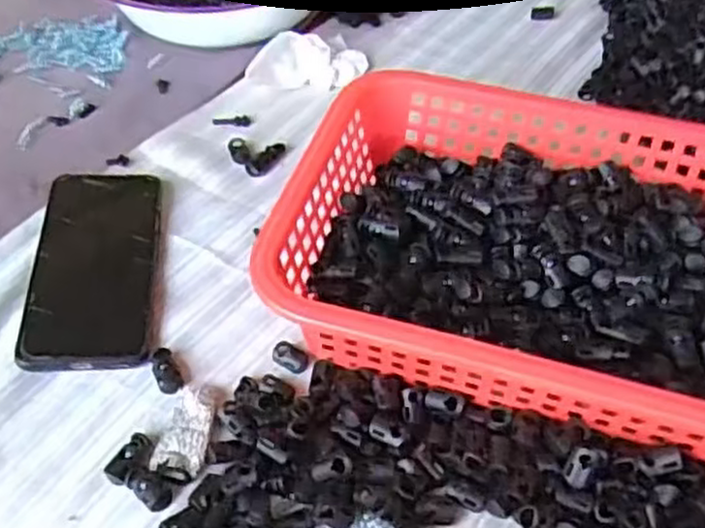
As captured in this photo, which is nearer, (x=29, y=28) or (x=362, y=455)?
(x=362, y=455)

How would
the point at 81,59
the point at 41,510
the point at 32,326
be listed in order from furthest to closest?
the point at 81,59 > the point at 32,326 > the point at 41,510

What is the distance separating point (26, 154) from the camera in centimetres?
54.3

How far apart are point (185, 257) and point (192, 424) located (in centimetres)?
12.6

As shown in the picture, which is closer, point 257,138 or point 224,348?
point 224,348

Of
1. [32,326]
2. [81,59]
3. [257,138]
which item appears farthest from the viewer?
[81,59]

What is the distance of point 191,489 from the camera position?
0.370 meters

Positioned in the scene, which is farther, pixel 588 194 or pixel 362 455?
pixel 588 194

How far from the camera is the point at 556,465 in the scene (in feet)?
1.233

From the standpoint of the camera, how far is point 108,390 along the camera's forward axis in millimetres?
414

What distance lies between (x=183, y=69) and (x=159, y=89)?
0.031 m

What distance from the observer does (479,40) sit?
0.668 meters

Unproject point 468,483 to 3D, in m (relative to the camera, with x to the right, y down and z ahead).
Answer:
(0.058, 0.111, 0.379)

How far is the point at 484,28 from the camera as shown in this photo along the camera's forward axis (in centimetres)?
67.8

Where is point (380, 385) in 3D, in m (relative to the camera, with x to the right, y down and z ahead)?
(0.015, 0.064, 0.398)

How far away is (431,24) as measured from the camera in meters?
0.682

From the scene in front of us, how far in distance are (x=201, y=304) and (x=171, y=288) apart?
0.078ft

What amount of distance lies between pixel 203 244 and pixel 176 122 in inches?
5.37

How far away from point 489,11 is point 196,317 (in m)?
0.421

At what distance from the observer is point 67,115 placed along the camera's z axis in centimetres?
57.8

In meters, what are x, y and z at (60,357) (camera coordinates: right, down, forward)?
(-0.168, 0.054, 0.422)

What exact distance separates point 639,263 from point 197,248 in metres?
0.269

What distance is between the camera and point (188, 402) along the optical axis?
0.405 m
